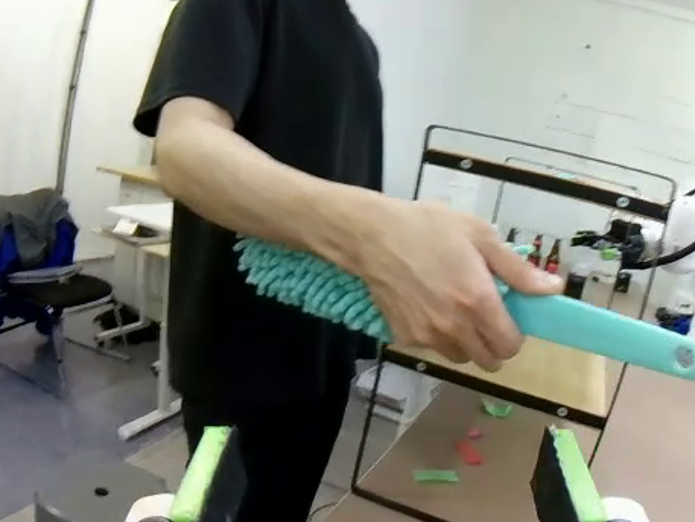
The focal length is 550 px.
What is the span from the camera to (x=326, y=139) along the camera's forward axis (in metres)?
0.618

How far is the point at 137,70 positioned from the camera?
142.67 inches

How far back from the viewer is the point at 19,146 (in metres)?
3.043

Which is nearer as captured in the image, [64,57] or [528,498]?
[528,498]

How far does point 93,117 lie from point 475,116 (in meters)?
2.678

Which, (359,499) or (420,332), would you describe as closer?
(420,332)

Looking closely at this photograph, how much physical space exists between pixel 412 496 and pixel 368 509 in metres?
0.056

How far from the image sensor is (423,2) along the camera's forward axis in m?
3.143

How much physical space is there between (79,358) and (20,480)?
92.7 centimetres

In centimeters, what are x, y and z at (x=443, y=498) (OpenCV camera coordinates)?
(9.7, 24.5, 52.9)

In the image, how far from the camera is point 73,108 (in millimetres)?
3313

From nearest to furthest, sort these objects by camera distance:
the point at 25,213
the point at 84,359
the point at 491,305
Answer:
the point at 491,305, the point at 25,213, the point at 84,359

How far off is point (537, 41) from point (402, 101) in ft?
4.231

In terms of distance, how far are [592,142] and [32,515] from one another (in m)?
3.739

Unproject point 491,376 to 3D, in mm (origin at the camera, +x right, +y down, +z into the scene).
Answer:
(123, 98, 453)

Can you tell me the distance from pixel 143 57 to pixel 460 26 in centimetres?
229.9

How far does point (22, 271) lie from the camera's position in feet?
6.594

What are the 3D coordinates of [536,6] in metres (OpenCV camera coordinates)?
(1.350, -1.875, 3.594)

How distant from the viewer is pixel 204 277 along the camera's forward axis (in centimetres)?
61.0

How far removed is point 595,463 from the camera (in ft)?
2.080

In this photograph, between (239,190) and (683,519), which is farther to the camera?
(683,519)

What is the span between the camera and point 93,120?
11.362ft

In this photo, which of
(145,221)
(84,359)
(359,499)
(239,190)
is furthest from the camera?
(84,359)
